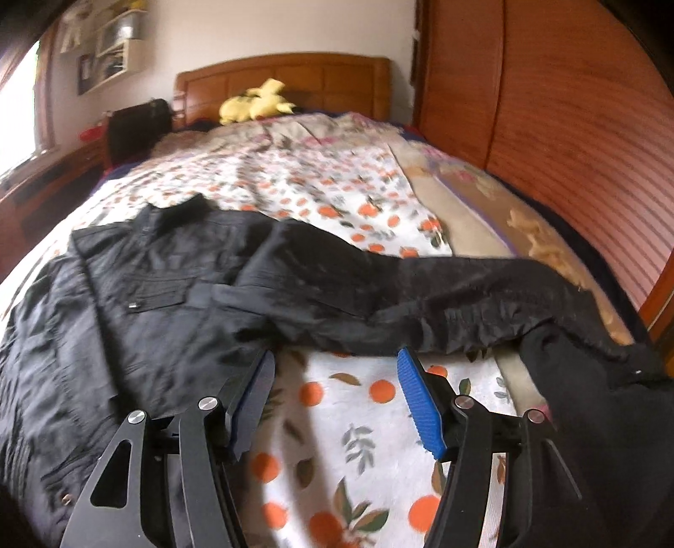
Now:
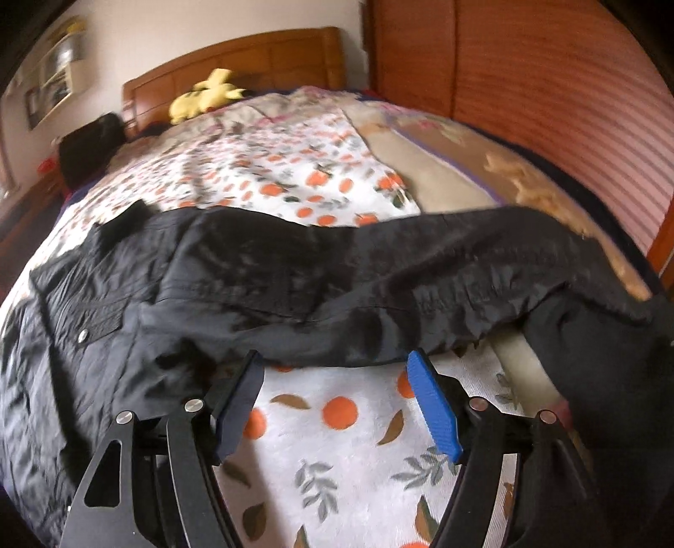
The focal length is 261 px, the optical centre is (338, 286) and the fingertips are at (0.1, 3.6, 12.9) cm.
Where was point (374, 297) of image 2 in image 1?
[418, 310]
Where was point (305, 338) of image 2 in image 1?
[371, 330]
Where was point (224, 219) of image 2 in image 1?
[304, 232]
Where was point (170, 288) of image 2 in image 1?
[256, 277]
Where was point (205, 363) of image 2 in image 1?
[279, 341]
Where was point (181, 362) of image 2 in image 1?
[260, 337]
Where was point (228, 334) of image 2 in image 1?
[312, 320]
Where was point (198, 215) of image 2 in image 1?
[272, 222]
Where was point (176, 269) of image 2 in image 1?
[262, 263]
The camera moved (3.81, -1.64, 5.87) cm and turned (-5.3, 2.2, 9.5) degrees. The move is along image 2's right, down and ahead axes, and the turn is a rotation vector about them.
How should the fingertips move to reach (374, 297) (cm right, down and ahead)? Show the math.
Match in image 1: (418, 310)
Lens distortion: too large to triangulate
Estimated depth: about 15.7 cm
Right of the camera = (x - centre x) * depth / focal length = (374 - 338) * 15.7 / 261 = 2.2 cm
Down from the camera = (y - centre y) * depth / focal length = (297 - 286) * 15.7 / 261 = 0.7 cm
From the fingertips = (right, down, depth) - fingertips = (2.2, 0.7, 15.7) - (0.1, 3.6, 12.9) = (2.1, -2.9, 2.8) cm
Between the fingers? no
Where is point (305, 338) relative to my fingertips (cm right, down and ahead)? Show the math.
Match in image 1: (371, 330)
Lens distortion: small
Corrected for the turn = (371, 330) rotated by (5.3, -2.2, -9.5) degrees = (365, 300)
Disparity in x = 365 - 305 = 60 px
Pixels from centre = 365 - 338 = 27 px
Depth = (focal length * move right - pixels from centre * move ahead) / disparity = (261 * 3.81 - 27 * 5.87) / 60 = (994.41 - 158.49) / 60 = 835.92 / 60 = 13.9 cm
Right of the camera = (x - centre x) * depth / focal length = (305 - 338) * 13.9 / 261 = -1.8 cm
Down from the camera = (y - centre y) * depth / focal length = (338 - 286) * 13.9 / 261 = 2.8 cm
From the fingertips = (right, down, depth) - fingertips = (-1.8, 2.8, 13.9) - (0.1, 3.6, 12.9) = (-1.9, -0.8, 1.0) cm
Between the fingers? maybe
